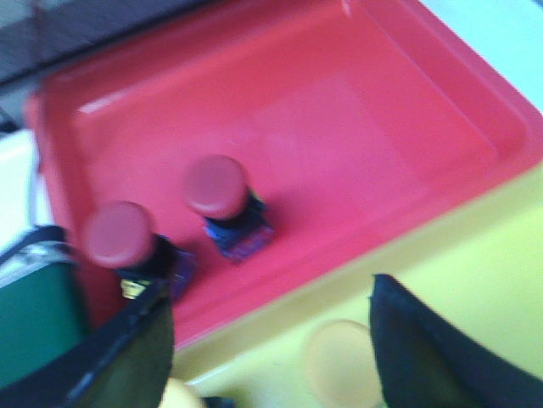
### How big is the depth gap between the spot at pixel x=75, y=89 and the spot at pixel x=530, y=161?
The range offset of the spot at pixel x=75, y=89 beyond the spot at pixel x=530, y=161 is 95 millimeters.

### Which of the two, the spot at pixel x=326, y=280 or the spot at pixel x=417, y=36, is further from the camera?
Out of the spot at pixel x=326, y=280 and the spot at pixel x=417, y=36, the one further from the camera is the spot at pixel x=417, y=36.

### Is distance camera to the spot at pixel x=165, y=22 smaller than 300 millimeters? True or false?
False

### Camera-to-spot at pixel x=370, y=354 range?
The image puts the spot at pixel x=370, y=354 at a depth of 183 millimeters.

### Next, the distance between the spot at pixel x=326, y=280 and the spot at pixel x=75, y=89.
The real-world distance between the spot at pixel x=326, y=280 and the spot at pixel x=75, y=89 is approximately 269 millimeters.

